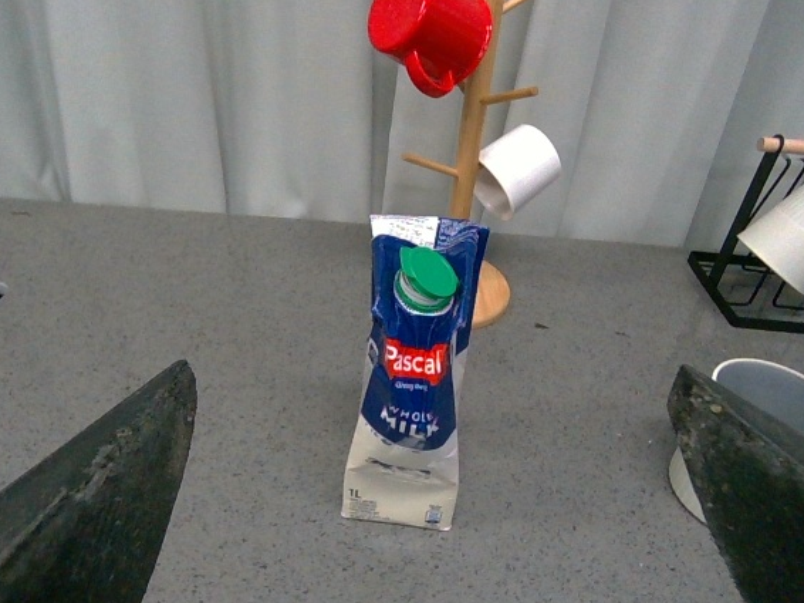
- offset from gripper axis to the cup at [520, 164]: 4.8 inches to the right, 3.9 inches down.
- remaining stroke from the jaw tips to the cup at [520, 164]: 16.4 inches.
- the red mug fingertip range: 14.0 inches.
